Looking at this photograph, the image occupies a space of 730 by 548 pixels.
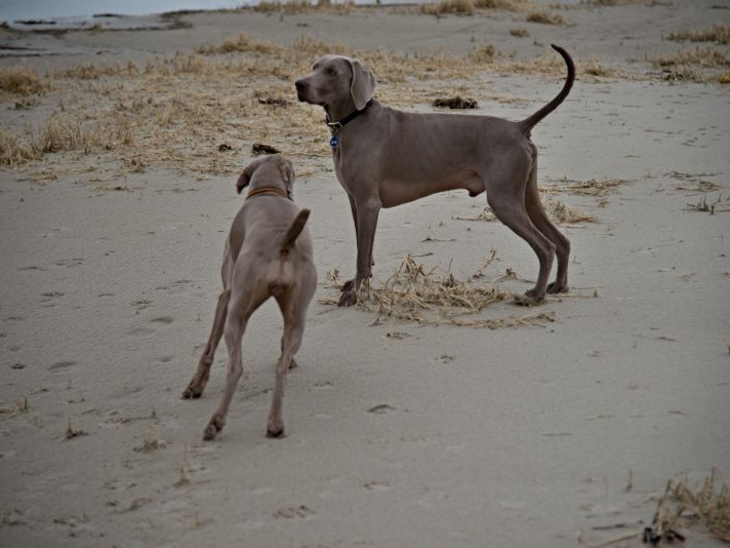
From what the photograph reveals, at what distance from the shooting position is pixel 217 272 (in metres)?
5.99

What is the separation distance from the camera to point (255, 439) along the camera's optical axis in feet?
12.2

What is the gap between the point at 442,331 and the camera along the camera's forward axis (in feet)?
16.1

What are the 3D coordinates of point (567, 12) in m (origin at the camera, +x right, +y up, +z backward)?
(4.66, 6.00, -20.28)

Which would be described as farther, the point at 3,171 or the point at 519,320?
the point at 3,171

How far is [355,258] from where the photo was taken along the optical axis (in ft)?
20.8

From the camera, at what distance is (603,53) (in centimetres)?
1591

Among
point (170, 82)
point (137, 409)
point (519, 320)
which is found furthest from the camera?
point (170, 82)

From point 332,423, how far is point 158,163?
5153 mm

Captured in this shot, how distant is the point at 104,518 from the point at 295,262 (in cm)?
133

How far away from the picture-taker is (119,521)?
315cm

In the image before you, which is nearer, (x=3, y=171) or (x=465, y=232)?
(x=465, y=232)

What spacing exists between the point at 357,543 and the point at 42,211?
5.25m

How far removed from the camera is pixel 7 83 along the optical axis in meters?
11.9

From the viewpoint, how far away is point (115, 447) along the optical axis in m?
3.70

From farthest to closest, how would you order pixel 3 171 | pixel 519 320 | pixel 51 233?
pixel 3 171 → pixel 51 233 → pixel 519 320

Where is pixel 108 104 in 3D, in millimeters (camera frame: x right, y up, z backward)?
(-3187, 2106, -11042)

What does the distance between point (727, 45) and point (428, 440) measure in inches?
562

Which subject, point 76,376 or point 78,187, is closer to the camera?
point 76,376

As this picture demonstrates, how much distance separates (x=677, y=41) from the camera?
16696mm

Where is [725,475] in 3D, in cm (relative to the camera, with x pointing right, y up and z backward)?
(133, -74, -323)

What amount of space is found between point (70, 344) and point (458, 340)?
2127 mm

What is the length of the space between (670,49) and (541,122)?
7.14 m
